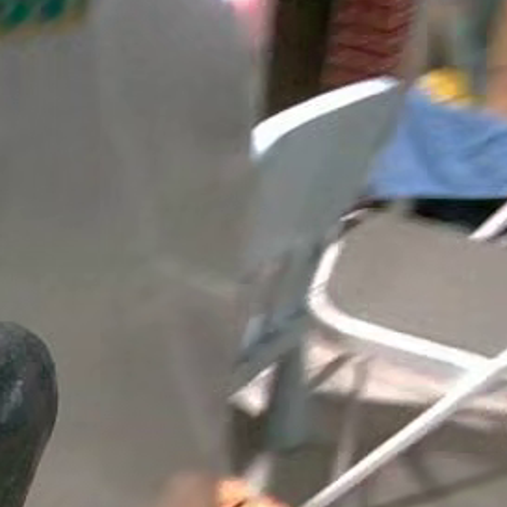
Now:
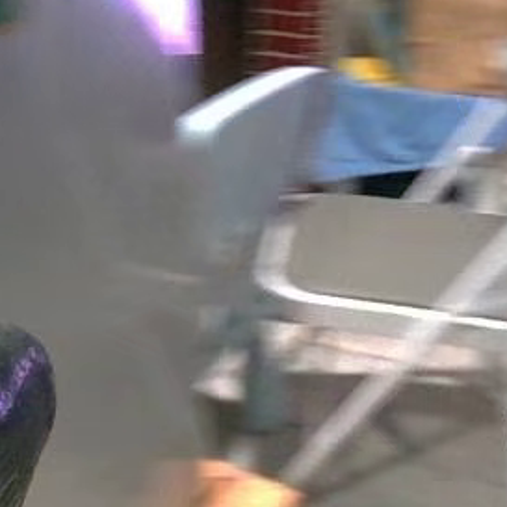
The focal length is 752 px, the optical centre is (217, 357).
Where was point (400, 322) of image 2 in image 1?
[444, 365]
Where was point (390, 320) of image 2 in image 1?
[434, 362]
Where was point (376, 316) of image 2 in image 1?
[419, 356]
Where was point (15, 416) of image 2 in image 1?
on the gripper
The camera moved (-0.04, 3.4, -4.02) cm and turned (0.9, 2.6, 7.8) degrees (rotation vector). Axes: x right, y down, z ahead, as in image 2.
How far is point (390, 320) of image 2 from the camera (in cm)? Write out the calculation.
Same point in image 1: (434, 362)
Lens distortion: small
Corrected for the turn = (434, 362) rotated by (-0.9, -2.6, -7.8) degrees = (397, 347)
Shift in y = 347 - 320 = 27 px
Pixels from centre = 347 - 357 = -10 px
Depth = (focal length * move down - pixels from centre * move ahead) / shift = (752 * 3.4 - (-10) * (-4.02)) / 27 = (2556.8 - 40.2) / 27 = 2516.6 / 27 = 93.2 cm
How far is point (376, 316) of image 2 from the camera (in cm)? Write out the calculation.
Same point in image 1: (419, 356)
Lens distortion: small
Corrected for the turn = (419, 356) rotated by (-0.9, -2.6, -7.8) degrees = (382, 343)
Shift in y = 343 - 316 = 27 px
Pixels from centre = 343 - 357 = -14 px
Depth = (focal length * move down - pixels from centre * move ahead) / shift = (752 * 3.4 - (-14) * (-4.02)) / 27 = (2556.8 - 56.28) / 27 = 2500.52 / 27 = 92.6 cm
